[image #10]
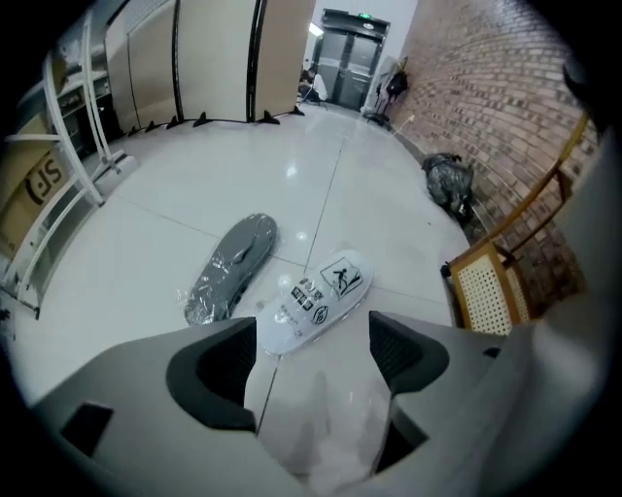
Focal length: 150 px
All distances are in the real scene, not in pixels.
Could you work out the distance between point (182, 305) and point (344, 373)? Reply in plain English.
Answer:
Measured in 3D, the distance from point (182, 305) to point (344, 373) is 342 mm.
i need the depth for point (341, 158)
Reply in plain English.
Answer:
The camera's distance to point (341, 158) comes out to 609 mm.
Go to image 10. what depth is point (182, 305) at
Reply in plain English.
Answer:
The z-distance from the camera to point (182, 305) is 230 mm.
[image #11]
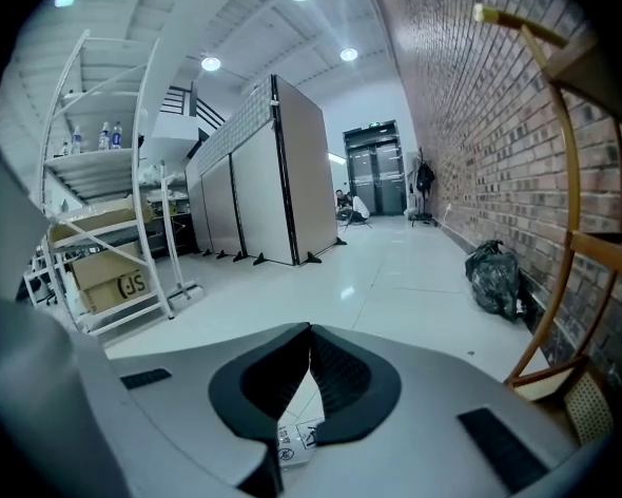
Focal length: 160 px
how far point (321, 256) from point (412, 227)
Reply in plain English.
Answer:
Taking depth into account, point (321, 256) and point (412, 227) are 2059 mm apart.
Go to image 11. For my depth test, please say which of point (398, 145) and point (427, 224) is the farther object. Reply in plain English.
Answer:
Between point (398, 145) and point (427, 224), the greater distance from the camera belongs to point (398, 145).
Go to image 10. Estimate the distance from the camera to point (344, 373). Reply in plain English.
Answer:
The depth of point (344, 373) is 207 mm.
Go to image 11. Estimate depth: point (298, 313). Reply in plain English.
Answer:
From the lens, point (298, 313) is about 755 mm away.
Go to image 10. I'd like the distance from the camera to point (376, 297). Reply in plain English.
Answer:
The camera sees point (376, 297) at a depth of 293 mm.
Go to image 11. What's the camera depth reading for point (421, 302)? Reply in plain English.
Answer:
Point (421, 302) appears at a camera distance of 665 mm.
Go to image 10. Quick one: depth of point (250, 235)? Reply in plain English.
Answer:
The z-distance from the camera to point (250, 235) is 310 mm.
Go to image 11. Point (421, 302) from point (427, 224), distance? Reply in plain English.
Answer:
A string stretched from point (421, 302) to point (427, 224) would measure 2768 mm.
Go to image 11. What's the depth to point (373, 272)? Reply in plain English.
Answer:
In camera coordinates, point (373, 272) has a depth of 1075 mm.
